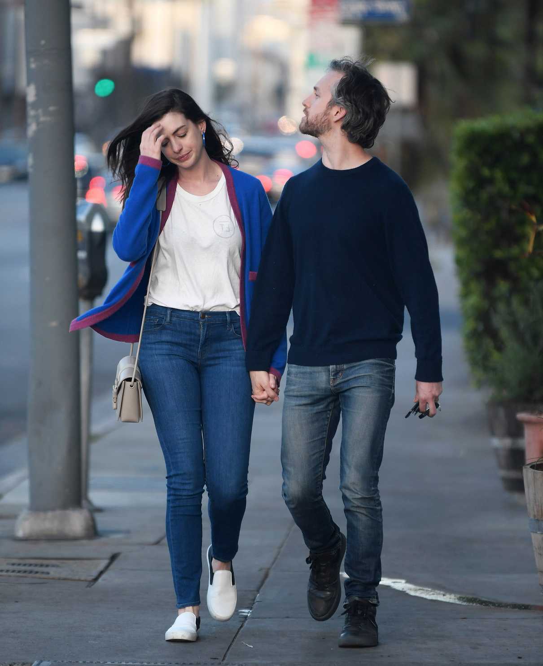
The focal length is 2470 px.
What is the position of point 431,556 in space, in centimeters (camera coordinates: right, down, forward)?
(74, 104, 1145)

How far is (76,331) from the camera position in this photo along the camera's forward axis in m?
12.2

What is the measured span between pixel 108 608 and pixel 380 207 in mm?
2236

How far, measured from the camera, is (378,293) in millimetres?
8492

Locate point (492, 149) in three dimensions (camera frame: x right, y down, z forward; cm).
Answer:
(151, -126, 1691)

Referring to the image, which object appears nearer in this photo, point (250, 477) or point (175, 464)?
point (175, 464)

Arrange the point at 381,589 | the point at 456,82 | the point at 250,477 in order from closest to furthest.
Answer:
1. the point at 381,589
2. the point at 250,477
3. the point at 456,82

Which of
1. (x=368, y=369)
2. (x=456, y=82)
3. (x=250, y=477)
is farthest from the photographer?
(x=456, y=82)

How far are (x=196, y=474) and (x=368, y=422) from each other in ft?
2.24

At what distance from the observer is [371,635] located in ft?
28.3

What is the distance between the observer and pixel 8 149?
7875 cm

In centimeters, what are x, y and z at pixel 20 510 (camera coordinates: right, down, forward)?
(-136, 96, 1333)

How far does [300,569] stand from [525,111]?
325 inches

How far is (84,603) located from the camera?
32.2 feet

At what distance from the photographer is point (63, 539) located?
11.9 metres

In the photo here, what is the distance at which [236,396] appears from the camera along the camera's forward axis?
880 cm

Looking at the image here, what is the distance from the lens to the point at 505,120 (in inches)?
676

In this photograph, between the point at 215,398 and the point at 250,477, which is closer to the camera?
the point at 215,398

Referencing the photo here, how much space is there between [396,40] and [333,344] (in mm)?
43370

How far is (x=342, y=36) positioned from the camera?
36.3 metres

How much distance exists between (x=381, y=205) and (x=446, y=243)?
152 ft

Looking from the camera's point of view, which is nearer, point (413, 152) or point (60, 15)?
point (60, 15)

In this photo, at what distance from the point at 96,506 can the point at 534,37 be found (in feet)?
61.7
